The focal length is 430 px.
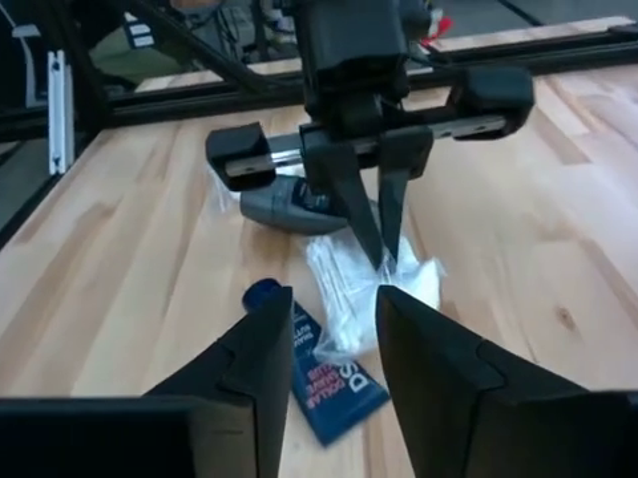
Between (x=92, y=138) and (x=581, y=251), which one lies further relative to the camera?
(x=92, y=138)

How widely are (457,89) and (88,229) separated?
1.112ft

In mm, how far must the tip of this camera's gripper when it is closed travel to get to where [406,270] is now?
142

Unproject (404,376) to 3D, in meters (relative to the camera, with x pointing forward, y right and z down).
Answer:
(0.088, 0.017, 0.028)

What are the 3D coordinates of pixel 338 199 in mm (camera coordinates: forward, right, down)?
(247, 11, -22)

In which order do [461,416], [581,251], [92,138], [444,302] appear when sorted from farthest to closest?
[92,138]
[581,251]
[444,302]
[461,416]

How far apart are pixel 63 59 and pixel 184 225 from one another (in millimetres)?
304

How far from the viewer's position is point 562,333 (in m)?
0.258

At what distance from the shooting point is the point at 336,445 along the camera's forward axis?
0.223 meters

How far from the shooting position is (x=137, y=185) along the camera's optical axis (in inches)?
17.62

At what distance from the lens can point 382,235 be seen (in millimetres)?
244

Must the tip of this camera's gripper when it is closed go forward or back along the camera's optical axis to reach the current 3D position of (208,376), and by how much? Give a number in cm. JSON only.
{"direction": "back", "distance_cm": 4.7}

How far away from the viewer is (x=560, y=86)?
1.666ft

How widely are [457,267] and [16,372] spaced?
1.008 feet

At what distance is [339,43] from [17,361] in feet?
0.948

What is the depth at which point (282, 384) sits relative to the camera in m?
0.083

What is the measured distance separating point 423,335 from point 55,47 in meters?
0.592

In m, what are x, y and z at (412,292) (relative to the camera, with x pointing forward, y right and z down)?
(0.237, 0.050, 0.029)

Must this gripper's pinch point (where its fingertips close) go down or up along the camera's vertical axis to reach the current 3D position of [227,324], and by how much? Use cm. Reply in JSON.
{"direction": "down", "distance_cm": 4.0}

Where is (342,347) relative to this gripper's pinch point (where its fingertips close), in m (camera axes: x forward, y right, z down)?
(0.127, 0.006, 0.041)

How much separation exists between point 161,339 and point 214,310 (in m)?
0.040

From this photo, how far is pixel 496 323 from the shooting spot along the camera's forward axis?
0.269m

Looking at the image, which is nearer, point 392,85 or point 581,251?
point 392,85

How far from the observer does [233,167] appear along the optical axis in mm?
261

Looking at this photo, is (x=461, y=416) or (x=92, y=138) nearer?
(x=461, y=416)

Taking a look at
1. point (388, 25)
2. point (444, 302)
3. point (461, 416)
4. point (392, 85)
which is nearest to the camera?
point (461, 416)

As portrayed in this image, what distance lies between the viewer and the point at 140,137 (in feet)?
1.774
